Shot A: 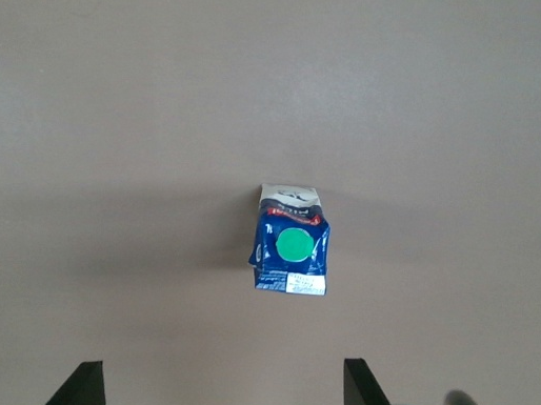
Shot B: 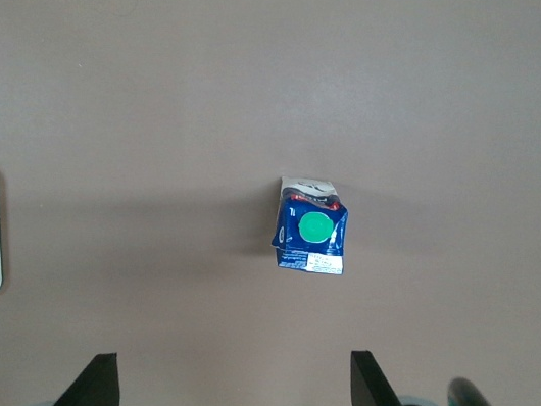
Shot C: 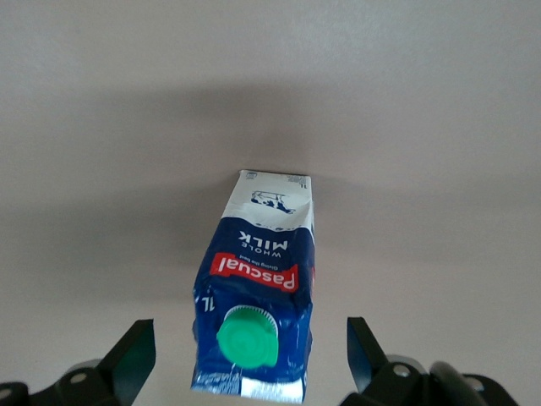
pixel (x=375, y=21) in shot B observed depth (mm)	574
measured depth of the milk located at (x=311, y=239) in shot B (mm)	413
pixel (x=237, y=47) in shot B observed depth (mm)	579
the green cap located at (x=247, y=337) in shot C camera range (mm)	173
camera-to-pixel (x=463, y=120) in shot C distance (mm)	319
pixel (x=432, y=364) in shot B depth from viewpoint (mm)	653
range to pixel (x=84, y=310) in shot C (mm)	439
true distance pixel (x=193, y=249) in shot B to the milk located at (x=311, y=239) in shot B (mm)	270
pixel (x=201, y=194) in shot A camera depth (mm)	582
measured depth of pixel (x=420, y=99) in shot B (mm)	590
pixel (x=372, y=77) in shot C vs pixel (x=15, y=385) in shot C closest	pixel (x=15, y=385) in shot C
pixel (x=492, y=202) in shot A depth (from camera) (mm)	593
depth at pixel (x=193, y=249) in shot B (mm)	623
